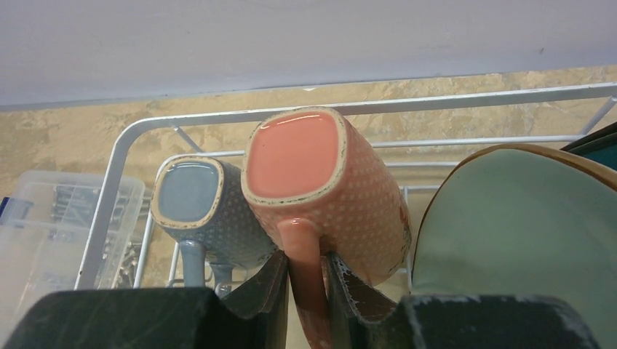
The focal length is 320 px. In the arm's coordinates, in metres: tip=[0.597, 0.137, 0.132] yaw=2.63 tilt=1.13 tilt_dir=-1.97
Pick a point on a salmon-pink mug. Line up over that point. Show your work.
Salmon-pink mug: pixel (322, 192)
Where the gripper would land: (309, 256)
Offset right in the image ≈ 0.013 m
Offset up in the image ≈ 0.019 m
Image right, in the arm's axes = (cos(yaw), sin(yaw)) = (cos(2.63), sin(2.63)) = (-0.872, 0.490)
Image up, in the arm's axes = (-sin(yaw), cos(yaw)) = (-0.490, -0.872)
Move = offset right * image right + offset up * image up = 0.013 * (-0.872, 0.490) + 0.019 * (-0.490, -0.872) = (-0.021, -0.010) m
Target = tip + move = (0.597, 0.137) + (-0.021, -0.010) = (0.576, 0.127) m
Length of the move = sqrt((-0.021)^2 + (-0.010)^2) = 0.023 m
Already lined up (within 0.02 m)? 0.023 >= 0.02, so no
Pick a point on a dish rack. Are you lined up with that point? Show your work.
Dish rack: pixel (596, 90)
Where the gripper would land: (309, 256)
Offset right in the image ≈ 0.142 m
Offset up in the image ≈ 0.074 m
Image right, in the arm's axes = (cos(yaw), sin(yaw)) = (cos(2.63), sin(2.63)) = (-0.872, 0.490)
Image up, in the arm's axes = (-sin(yaw), cos(yaw)) = (-0.490, -0.872)
Move = offset right * image right + offset up * image up = 0.142 * (-0.872, 0.490) + 0.074 * (-0.490, -0.872) = (-0.160, 0.005) m
Target = tip + move = (0.597, 0.137) + (-0.160, 0.005) = (0.437, 0.142) m
Length of the move = sqrt((-0.160)^2 + 0.005^2) = 0.160 m
Lined up (within 0.02 m)? 0.160 >= 0.02, so no
